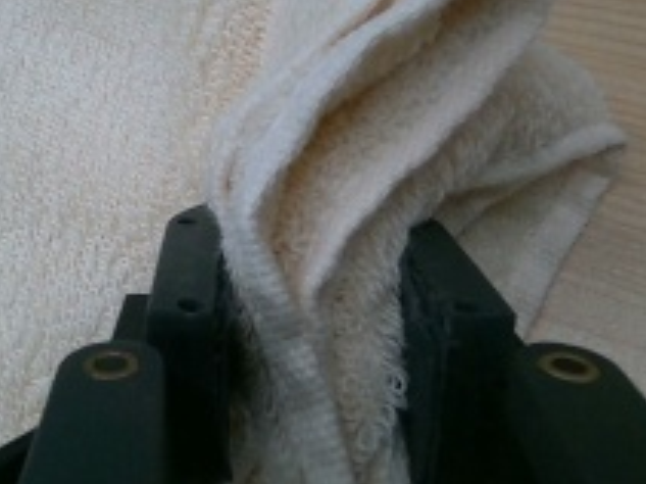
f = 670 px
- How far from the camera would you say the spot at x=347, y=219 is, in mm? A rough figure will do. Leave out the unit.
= 84
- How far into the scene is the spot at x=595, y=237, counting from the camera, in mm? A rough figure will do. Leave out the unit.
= 103
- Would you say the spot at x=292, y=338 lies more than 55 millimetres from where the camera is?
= yes
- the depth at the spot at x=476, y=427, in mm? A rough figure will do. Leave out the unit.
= 78
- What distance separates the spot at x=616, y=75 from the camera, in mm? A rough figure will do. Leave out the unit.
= 127
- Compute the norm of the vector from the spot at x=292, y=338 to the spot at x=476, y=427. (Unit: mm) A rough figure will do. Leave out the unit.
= 23
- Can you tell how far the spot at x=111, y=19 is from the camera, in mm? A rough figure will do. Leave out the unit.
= 102
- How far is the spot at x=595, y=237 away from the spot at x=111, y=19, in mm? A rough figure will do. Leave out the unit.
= 81
